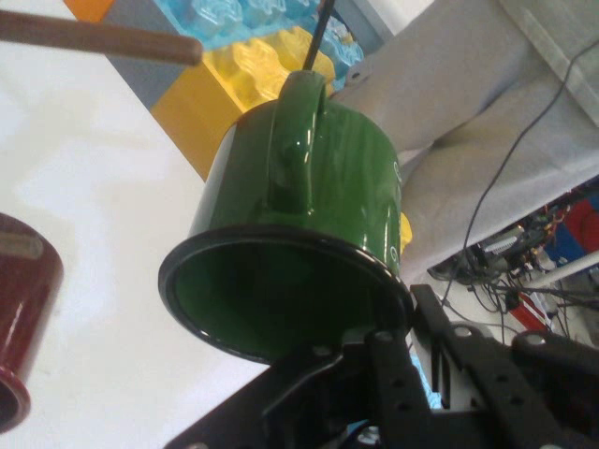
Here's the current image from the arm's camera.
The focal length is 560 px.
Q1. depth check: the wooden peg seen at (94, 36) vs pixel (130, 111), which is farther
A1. pixel (130, 111)

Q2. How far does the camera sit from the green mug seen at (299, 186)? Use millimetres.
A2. 153 millimetres

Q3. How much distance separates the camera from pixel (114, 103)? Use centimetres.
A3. 54.7 centimetres

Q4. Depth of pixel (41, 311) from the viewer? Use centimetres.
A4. 29.6 centimetres

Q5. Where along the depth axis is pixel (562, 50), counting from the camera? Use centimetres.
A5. 78.0 centimetres

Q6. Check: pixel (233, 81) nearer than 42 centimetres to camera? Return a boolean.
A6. false

